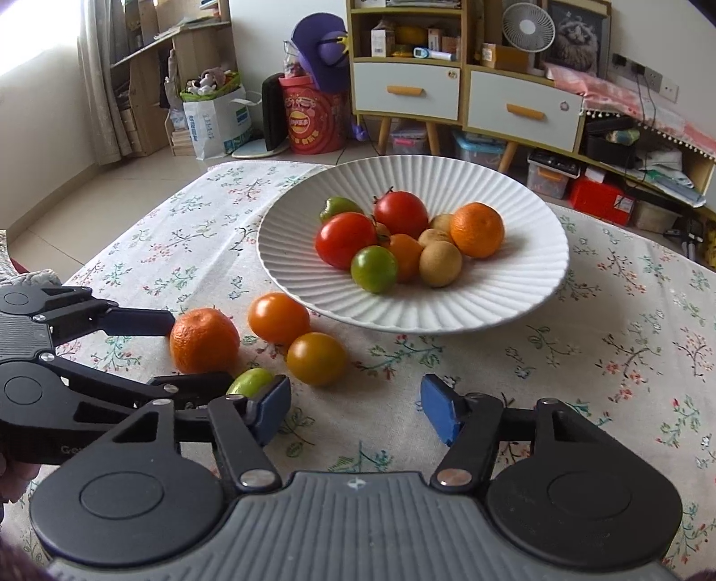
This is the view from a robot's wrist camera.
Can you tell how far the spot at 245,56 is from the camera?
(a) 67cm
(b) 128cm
(b)
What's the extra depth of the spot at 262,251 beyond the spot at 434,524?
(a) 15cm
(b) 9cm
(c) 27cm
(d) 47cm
(a)
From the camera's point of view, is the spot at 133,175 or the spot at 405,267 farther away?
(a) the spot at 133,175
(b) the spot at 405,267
(a)
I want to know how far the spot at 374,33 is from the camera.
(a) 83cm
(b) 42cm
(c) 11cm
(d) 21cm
(a)
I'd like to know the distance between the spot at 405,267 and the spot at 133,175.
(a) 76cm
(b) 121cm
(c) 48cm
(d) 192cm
(d)
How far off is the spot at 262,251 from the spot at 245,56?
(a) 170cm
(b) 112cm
(a)
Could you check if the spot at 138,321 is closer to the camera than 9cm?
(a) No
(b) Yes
(a)
